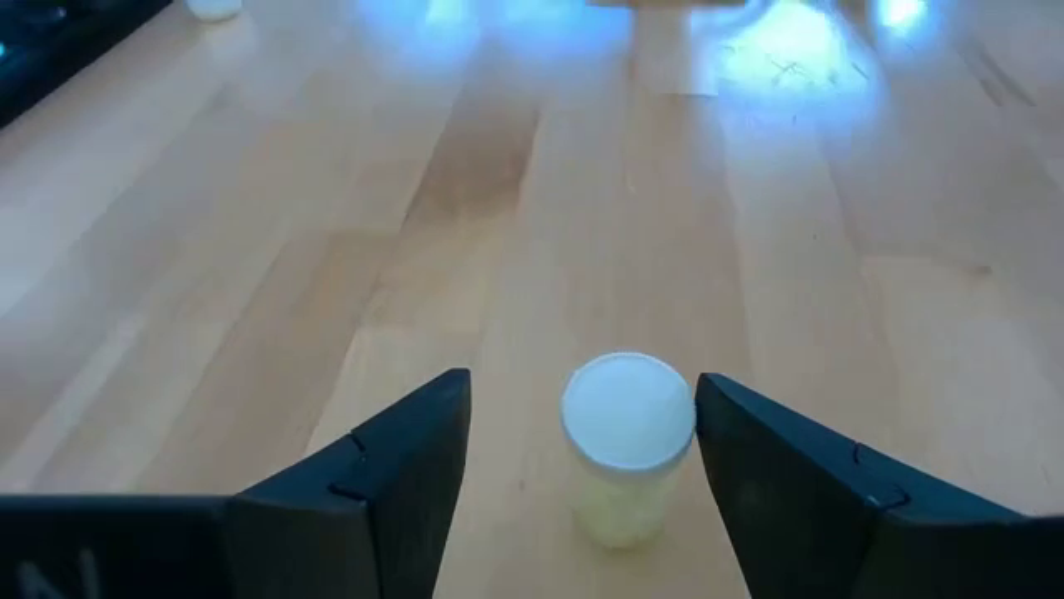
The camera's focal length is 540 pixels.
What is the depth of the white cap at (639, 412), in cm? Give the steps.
Real span ≈ 2.6 cm
Edges: (562, 412), (694, 412)
Span in the image = 694 − 562 = 132 px
Distance = focal length × real span / span in the image = 540 × 2.6 / 132 = 10.6 cm
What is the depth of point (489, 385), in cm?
18.1
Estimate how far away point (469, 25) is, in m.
0.354
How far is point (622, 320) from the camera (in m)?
0.196
